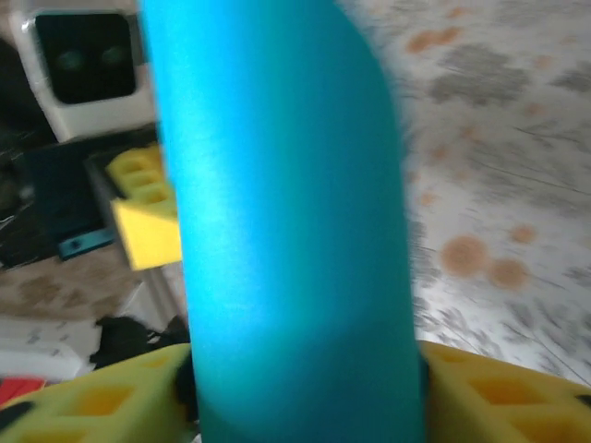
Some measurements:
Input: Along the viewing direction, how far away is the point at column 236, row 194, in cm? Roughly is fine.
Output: Approximately 7 cm
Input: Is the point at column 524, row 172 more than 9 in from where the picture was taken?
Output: Yep
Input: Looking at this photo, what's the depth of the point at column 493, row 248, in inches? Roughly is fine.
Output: Approximately 13 in
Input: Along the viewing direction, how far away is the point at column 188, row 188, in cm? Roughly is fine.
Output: Approximately 7 cm
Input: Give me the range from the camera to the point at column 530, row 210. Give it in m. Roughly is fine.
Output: Approximately 0.32 m
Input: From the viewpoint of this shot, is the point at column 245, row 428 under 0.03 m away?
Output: Nope
